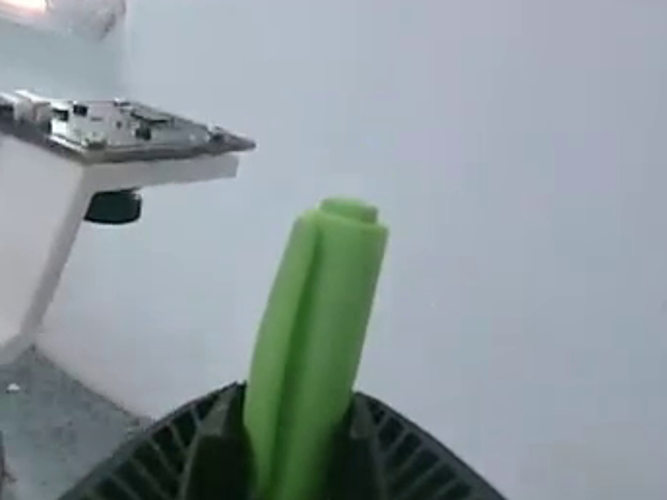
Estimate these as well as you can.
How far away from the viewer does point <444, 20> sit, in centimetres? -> Looks like 42.9 centimetres.
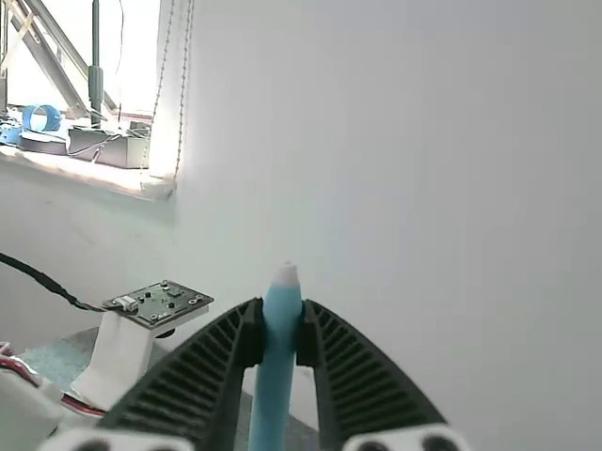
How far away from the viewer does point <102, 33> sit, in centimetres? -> Looks like 79.3 centimetres.
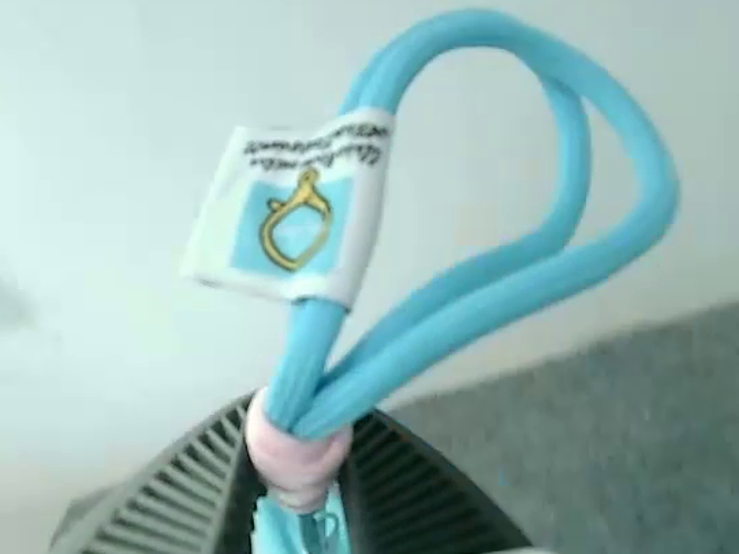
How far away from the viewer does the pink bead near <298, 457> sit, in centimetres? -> Looks like 10.2 centimetres.
